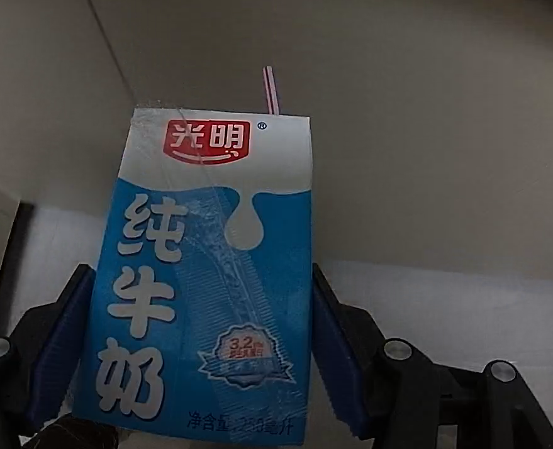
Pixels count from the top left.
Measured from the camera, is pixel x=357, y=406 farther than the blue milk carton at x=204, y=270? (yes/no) no
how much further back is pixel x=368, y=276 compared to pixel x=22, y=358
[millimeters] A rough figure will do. 762
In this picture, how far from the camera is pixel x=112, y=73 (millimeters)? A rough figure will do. 242
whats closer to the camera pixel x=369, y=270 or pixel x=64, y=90 pixel x=64, y=90
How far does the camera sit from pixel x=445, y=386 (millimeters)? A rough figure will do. 78
